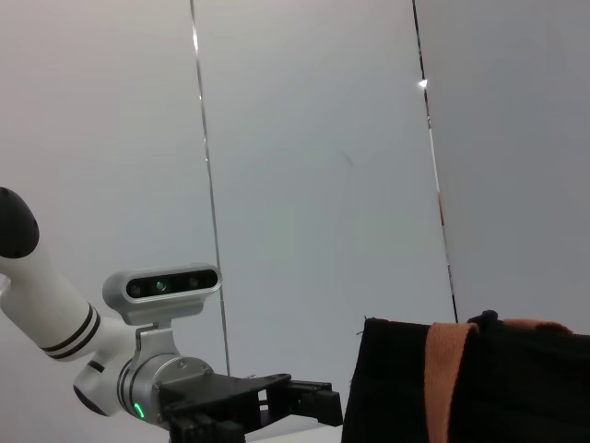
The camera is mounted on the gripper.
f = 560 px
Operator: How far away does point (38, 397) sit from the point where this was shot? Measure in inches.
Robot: That's 29.3 inches.
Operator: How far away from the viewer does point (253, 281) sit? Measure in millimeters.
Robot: I'd estimate 871 millimeters.
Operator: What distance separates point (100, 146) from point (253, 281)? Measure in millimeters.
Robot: Roughly 301 millimeters in a straight line.
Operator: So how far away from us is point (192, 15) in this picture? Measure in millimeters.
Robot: Maybe 869 millimeters.
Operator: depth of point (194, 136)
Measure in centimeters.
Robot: I'd say 85.6 centimeters.
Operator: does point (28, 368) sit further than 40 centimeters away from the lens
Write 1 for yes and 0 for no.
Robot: 1
